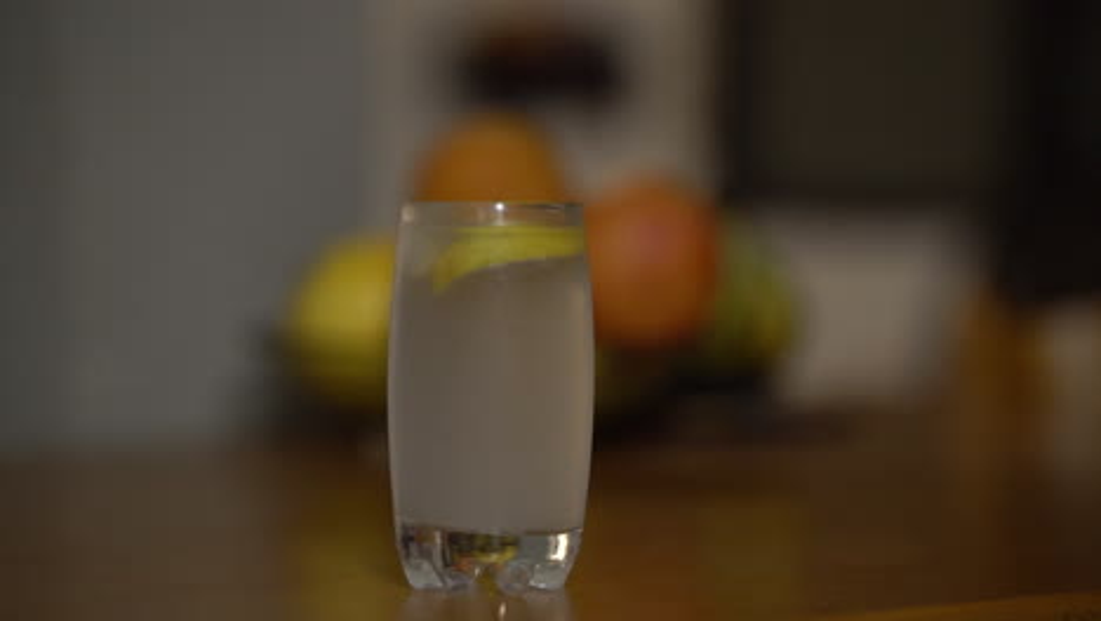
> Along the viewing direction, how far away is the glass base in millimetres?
The depth is 640 mm.
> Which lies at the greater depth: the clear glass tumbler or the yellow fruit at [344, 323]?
It would be the yellow fruit.
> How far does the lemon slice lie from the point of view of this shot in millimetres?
Estimated at 639 mm.
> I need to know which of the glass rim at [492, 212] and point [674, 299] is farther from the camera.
My answer is point [674, 299].
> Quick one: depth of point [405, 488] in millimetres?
Roughly 647 mm from the viewpoint.
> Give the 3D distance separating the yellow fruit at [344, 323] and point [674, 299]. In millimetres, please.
Around 169 mm, point to point.
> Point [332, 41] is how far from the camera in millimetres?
Roughly 1239 mm.
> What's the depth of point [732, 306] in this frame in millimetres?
Estimated at 1067 mm.
